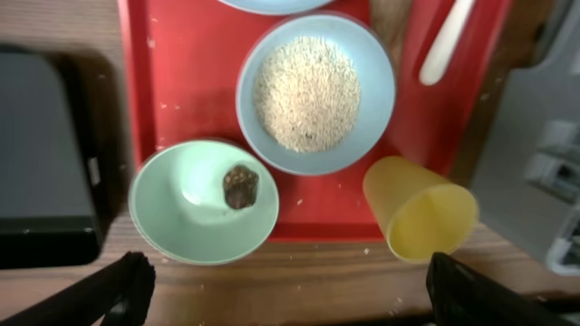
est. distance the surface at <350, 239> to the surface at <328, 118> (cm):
14.5
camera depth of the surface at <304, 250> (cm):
34.7
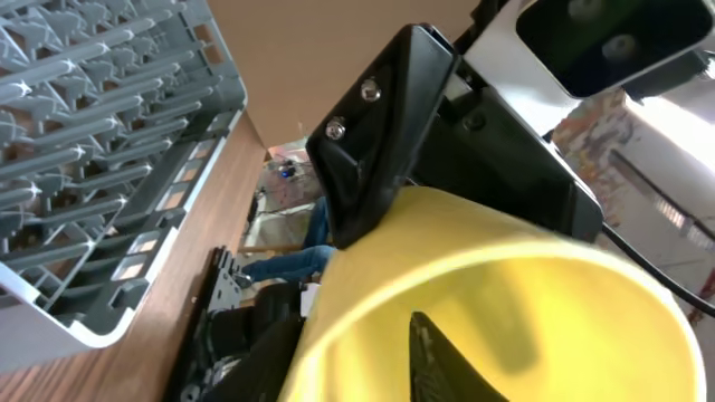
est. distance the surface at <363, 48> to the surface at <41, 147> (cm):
61.4
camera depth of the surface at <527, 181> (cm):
15.2
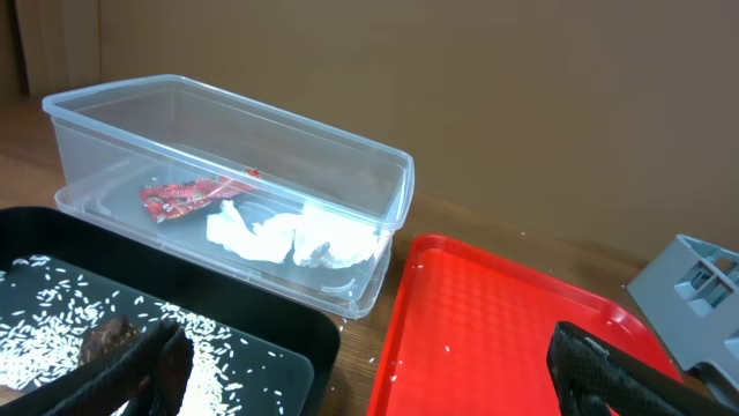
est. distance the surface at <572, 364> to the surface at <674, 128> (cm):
61.7
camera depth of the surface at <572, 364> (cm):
8.4
